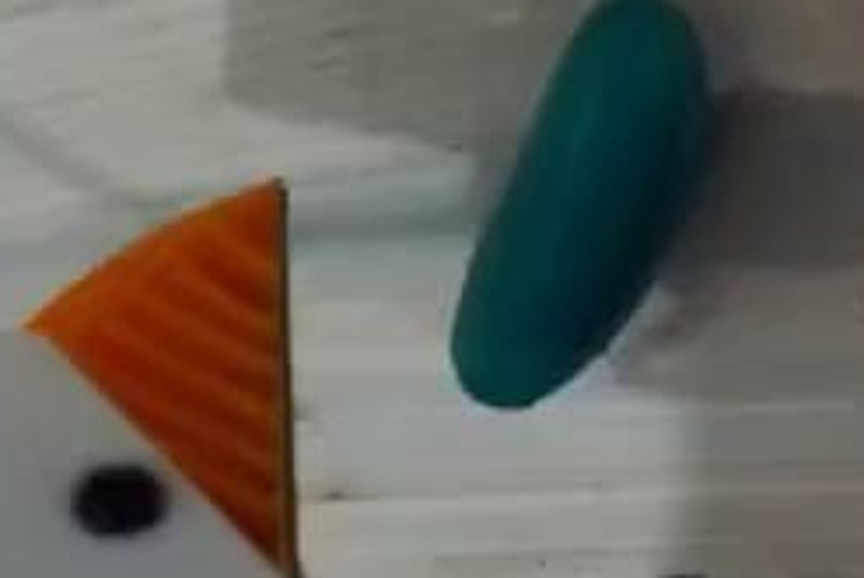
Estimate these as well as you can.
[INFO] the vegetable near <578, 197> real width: 3.1 cm.
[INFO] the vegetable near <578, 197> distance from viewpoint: 21.4 cm.
